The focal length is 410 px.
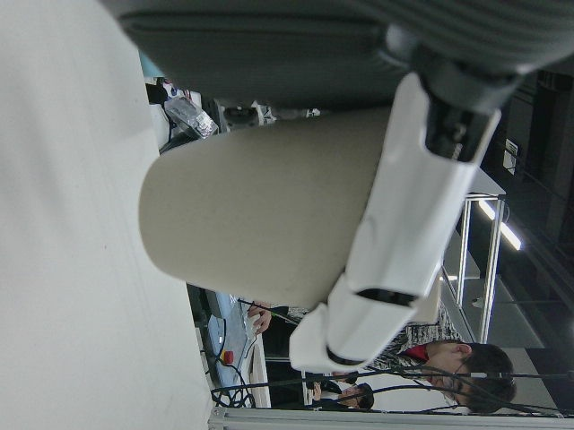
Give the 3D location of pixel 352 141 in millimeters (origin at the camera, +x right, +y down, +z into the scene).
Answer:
(17, -19, 108)

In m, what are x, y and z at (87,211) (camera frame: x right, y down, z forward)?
(-0.188, -0.001, 0.387)

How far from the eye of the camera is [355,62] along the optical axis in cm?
7.9

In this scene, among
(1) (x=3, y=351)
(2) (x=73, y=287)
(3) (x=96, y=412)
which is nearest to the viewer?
(1) (x=3, y=351)

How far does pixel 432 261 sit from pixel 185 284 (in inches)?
21.94

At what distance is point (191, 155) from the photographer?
13.5 centimetres

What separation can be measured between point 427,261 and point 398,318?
0.017m

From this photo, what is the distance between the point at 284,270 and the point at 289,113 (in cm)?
4.8

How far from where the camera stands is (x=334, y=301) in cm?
10.4

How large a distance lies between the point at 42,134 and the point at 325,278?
314 millimetres

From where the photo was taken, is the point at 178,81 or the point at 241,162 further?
the point at 241,162

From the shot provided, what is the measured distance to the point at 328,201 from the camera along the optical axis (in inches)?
4.22

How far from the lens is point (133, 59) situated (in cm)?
47.6

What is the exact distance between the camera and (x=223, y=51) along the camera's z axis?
0.079 metres

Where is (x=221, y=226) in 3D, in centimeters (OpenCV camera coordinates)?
(-2.0, 0.4, 12.2)

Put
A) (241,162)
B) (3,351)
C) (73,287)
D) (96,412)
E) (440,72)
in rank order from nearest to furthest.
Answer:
(440,72)
(241,162)
(3,351)
(73,287)
(96,412)

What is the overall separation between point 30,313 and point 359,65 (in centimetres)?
33.0

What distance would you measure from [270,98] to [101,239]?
358 mm

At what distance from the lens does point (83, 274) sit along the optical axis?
0.378 meters

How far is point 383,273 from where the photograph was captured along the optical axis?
0.289ft

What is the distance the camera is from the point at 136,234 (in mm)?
472

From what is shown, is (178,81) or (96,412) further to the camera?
(96,412)

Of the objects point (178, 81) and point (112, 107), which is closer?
point (178, 81)
